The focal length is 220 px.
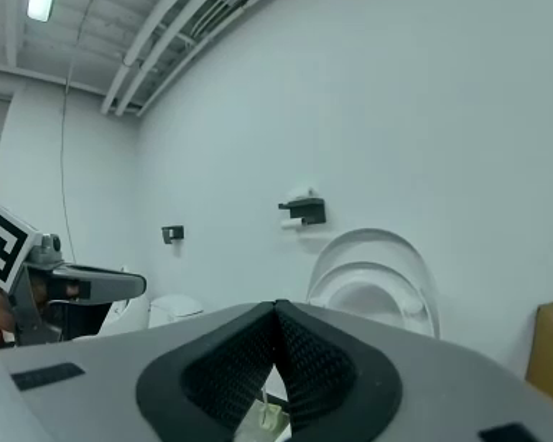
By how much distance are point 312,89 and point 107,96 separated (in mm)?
2139

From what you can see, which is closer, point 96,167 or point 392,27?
point 392,27

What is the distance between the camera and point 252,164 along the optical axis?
1.084m

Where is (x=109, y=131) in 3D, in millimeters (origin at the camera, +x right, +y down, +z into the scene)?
(-1886, -972, 1957)

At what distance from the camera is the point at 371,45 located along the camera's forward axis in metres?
0.681

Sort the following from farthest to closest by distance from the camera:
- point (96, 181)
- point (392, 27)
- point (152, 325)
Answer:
point (96, 181), point (152, 325), point (392, 27)

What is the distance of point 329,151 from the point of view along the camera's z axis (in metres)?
0.829

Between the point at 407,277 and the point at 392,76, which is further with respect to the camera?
the point at 392,76

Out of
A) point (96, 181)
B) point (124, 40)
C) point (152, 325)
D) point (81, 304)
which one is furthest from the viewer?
point (96, 181)

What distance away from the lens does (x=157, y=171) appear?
1.802 m

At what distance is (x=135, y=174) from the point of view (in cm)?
217.5

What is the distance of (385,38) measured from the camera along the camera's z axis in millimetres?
641

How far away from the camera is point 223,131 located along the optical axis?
4.024 feet

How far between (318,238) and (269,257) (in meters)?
0.273

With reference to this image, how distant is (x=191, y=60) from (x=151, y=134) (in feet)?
2.790

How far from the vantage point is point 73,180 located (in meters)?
1.667

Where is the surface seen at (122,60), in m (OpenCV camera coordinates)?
(-1.293, -1.305, 1.293)

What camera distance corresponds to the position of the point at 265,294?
3.443ft

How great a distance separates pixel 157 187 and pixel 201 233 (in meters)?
0.827

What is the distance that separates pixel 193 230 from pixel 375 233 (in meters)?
1.199

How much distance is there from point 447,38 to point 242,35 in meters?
1.222

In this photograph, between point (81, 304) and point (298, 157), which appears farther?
point (298, 157)

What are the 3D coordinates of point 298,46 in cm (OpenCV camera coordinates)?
(11.2, -87.2, 89.0)
